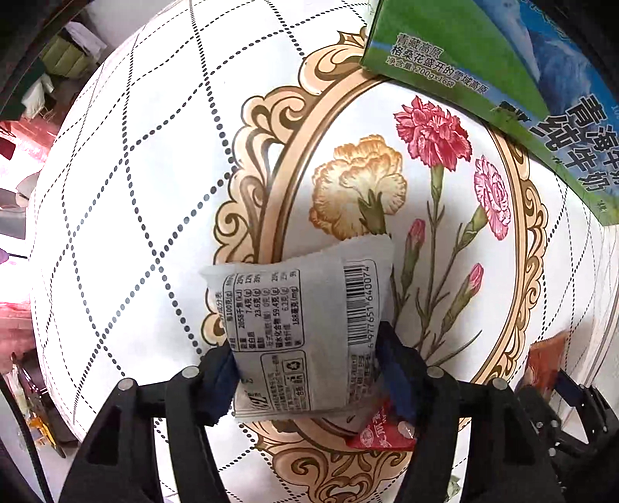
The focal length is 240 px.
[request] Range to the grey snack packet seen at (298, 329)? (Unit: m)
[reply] 0.094 m
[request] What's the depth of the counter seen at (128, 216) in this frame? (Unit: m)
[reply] 0.108 m
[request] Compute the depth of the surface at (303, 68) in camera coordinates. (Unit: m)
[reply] 0.115 m
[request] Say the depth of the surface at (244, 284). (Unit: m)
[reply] 0.095 m
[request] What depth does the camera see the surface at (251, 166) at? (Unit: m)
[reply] 0.113 m
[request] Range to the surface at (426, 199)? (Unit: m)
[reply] 0.120 m
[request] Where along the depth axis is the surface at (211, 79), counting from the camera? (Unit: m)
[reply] 0.112 m
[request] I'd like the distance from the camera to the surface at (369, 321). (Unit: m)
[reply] 0.097 m
